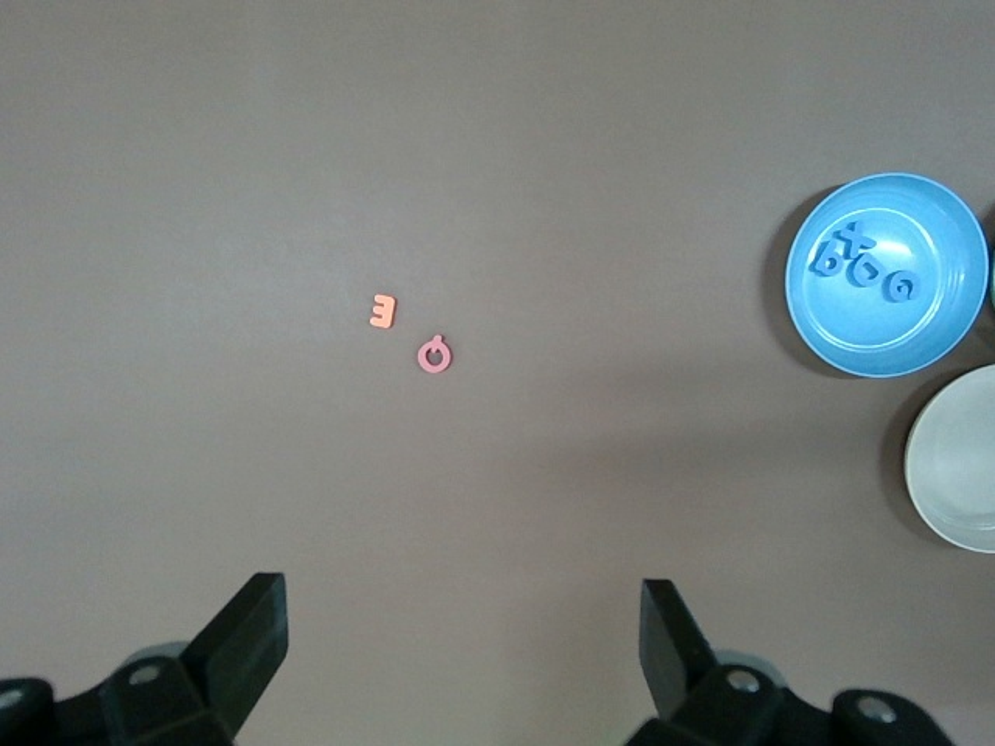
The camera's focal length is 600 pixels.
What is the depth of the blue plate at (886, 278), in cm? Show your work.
Real size: about 19.6 cm
Opposite edges: (812, 349), (961, 200)
Apparent size = sqrt((961 - 812)^2 + (349 - 200)^2) = 211 px
Distance = focal length * real size / apparent size = 600 * 19.6 / 211 = 55.7 cm
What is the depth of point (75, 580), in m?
0.651
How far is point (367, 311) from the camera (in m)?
0.617
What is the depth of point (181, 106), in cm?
59.5
